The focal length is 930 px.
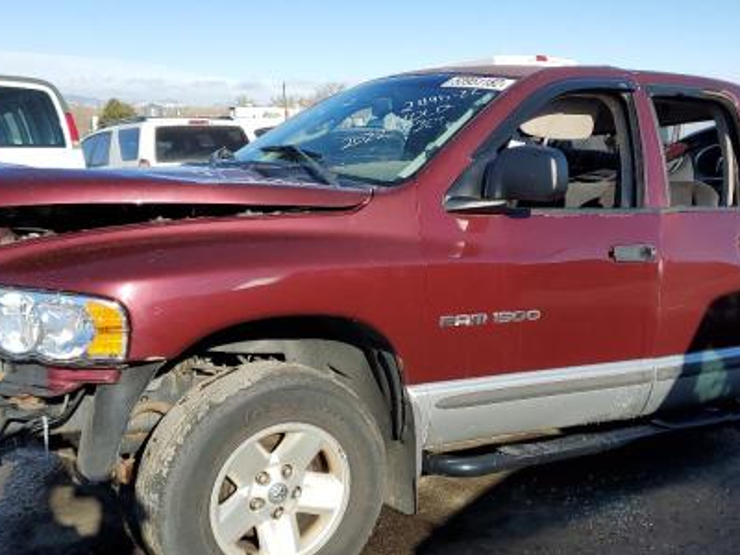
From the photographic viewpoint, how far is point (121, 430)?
302 cm

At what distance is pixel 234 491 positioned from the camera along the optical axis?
10.3ft

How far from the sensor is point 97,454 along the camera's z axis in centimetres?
301

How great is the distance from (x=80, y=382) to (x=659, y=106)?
3.25 metres

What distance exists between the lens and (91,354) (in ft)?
9.37

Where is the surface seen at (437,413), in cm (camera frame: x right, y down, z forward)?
(25, 51, 348)

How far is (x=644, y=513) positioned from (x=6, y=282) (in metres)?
2.73

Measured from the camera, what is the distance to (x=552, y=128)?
14.0 ft

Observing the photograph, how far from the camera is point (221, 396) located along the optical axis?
120 inches

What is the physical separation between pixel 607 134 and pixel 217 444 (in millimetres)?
2579

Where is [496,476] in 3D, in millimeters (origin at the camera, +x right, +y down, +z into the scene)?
(613, 963, 4436)

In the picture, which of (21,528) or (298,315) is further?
(21,528)

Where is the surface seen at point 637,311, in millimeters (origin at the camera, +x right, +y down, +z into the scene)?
(1141, 145, 3890)

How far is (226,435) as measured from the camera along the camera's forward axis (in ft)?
9.88

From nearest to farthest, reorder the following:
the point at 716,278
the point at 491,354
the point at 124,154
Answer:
the point at 491,354, the point at 716,278, the point at 124,154

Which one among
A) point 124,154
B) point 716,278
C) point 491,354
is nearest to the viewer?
point 491,354

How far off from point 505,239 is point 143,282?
1382 millimetres

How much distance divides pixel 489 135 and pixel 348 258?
33.0 inches

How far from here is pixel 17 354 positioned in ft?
9.47

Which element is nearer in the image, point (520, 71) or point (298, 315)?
point (298, 315)

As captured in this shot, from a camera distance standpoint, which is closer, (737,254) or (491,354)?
(491,354)

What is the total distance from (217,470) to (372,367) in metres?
0.72

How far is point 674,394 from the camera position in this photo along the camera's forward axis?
415 centimetres
